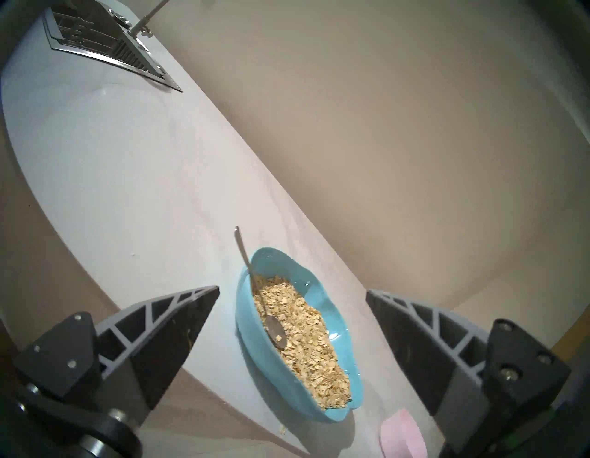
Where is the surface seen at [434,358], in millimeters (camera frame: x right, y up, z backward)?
(42, -39, -60)

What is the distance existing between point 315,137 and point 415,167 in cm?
50.6

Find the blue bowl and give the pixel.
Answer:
(245, 306)

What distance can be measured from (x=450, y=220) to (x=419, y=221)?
17.8 centimetres

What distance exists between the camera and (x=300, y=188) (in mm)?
1121

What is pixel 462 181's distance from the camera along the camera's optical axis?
1.04m

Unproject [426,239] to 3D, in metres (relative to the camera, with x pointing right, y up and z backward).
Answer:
(0.720, -0.051, -1.168)

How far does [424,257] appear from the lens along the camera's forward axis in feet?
3.96

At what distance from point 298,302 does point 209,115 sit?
0.71 meters

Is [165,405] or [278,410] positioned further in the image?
[278,410]

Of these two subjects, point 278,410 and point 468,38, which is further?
point 468,38

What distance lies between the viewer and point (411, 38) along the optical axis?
2.724 feet

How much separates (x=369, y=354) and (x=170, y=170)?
0.60 metres

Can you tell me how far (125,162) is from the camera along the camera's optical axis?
0.26 meters

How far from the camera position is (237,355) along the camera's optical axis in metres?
0.22

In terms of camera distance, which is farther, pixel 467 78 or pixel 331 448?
pixel 467 78

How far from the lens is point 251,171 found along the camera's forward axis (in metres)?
0.74

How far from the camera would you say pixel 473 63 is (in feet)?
2.70
